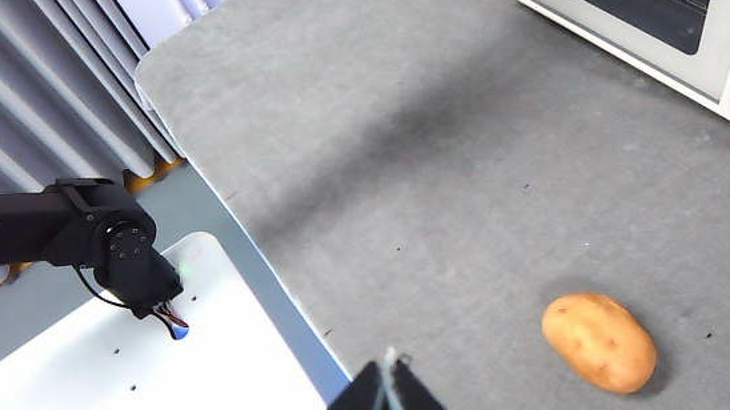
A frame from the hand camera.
### Hey, quick question: would the potato be too wide for the gripper if the fingers open to 110 mm?
no

### which direction does the potato have to move sideways to be centered in the pic?
left

